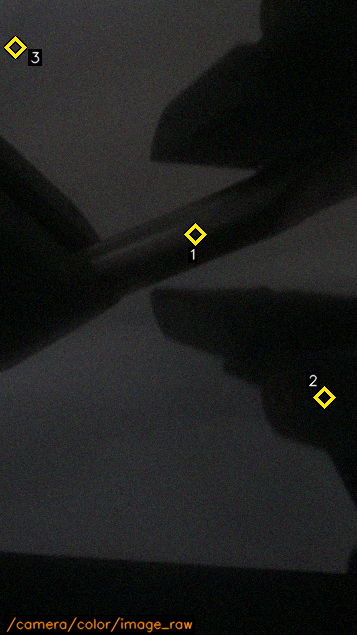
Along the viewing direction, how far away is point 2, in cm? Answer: 5.9
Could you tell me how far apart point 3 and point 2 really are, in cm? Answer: 19.7
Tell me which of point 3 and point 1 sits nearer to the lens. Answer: point 1
